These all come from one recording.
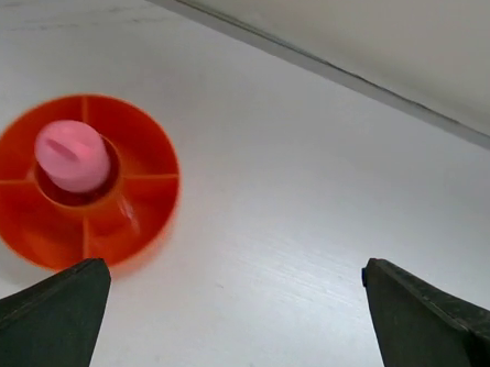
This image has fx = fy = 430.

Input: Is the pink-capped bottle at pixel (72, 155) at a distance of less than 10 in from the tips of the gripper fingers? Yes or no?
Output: Yes.
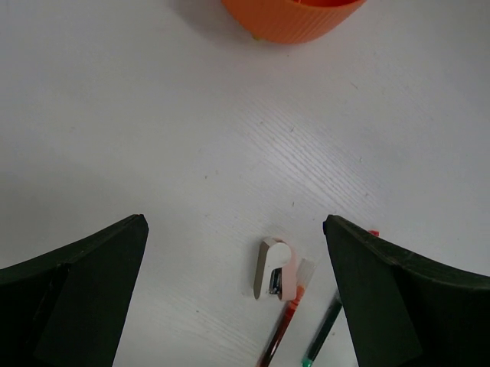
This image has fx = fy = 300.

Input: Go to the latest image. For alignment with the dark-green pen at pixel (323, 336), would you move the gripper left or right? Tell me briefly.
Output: It's right for the dark-green pen at pixel (323, 336).
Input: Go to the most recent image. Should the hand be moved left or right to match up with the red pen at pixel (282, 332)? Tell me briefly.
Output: Going by the photo, right.
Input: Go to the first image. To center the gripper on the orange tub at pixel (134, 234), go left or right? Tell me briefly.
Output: Hmm, left.
